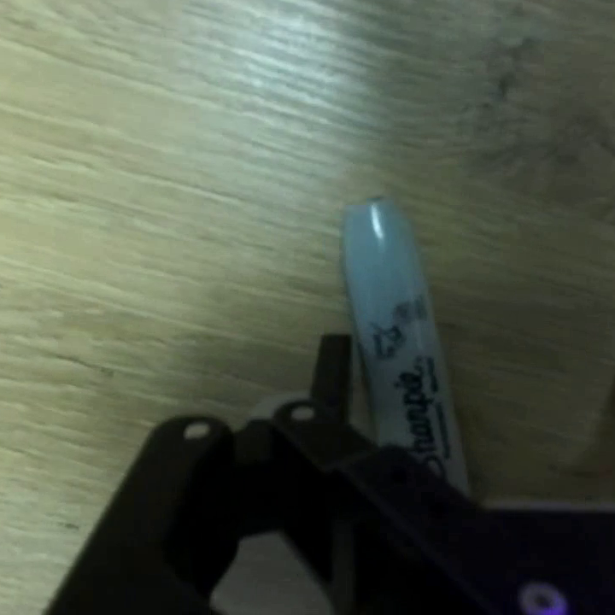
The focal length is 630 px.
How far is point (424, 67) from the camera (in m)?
0.159
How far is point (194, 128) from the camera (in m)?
0.157
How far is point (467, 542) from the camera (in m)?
0.078
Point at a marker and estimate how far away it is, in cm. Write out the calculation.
Pixel: (383, 272)
Edges: (362, 359), (439, 342)
Apparent size = sqrt((439 - 362)^2 + (359 - 342)^2) = 79 px
True size: about 2.0 cm
Distance = focal length * true size / apparent size = 630 * 2.0 / 79 = 15.9 cm
